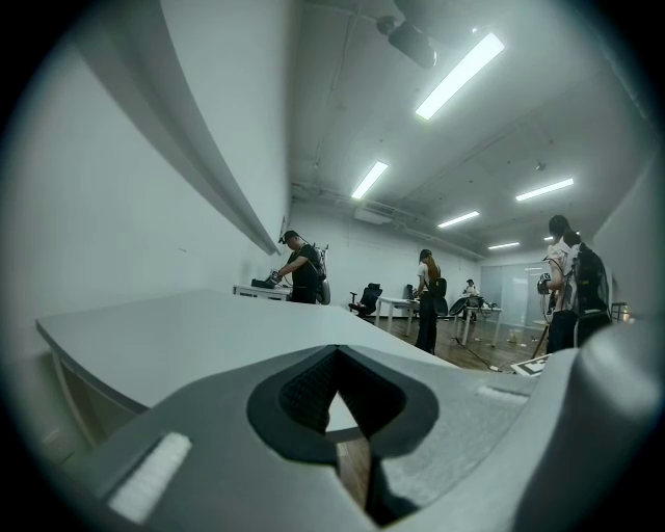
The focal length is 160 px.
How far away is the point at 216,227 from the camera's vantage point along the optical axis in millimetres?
954

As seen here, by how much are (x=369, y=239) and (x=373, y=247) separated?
266mm

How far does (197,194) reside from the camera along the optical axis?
0.667m

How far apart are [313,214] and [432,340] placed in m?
3.785

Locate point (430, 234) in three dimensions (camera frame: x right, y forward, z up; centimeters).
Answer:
(316.7, 463.4, 107.1)

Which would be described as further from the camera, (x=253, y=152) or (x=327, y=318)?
(x=253, y=152)

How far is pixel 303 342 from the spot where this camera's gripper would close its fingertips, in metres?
0.390

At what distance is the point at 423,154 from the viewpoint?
217.8 centimetres

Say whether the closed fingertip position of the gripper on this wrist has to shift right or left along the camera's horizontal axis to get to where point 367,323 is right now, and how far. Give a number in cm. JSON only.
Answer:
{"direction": "right", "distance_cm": 15.7}

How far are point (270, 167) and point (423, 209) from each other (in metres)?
4.405

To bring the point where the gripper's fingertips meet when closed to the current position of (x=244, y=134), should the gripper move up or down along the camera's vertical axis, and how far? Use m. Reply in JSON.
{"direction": "up", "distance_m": 0.883}

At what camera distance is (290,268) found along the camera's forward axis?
1.713 m

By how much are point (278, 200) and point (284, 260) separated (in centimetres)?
176.3

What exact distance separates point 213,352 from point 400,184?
396.6 cm

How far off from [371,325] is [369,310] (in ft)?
9.233

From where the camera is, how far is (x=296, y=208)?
3.965 meters

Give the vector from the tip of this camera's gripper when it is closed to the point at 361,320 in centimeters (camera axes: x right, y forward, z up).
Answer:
(13.5, 69.0, -23.1)

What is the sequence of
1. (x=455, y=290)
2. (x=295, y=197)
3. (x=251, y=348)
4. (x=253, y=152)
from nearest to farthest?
(x=251, y=348) < (x=253, y=152) < (x=295, y=197) < (x=455, y=290)

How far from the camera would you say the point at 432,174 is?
8.535ft

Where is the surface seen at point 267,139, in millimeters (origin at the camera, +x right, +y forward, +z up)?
(-608, 1145, 1167)

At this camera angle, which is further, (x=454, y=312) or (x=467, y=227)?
(x=467, y=227)

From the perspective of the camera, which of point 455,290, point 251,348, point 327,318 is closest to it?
point 251,348

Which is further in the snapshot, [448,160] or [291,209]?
[291,209]

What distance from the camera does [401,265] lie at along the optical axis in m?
4.568

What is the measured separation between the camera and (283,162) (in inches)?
79.16

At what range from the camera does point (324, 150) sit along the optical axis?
246.8 centimetres

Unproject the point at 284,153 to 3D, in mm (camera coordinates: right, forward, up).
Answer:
(-718, 1924, 1642)
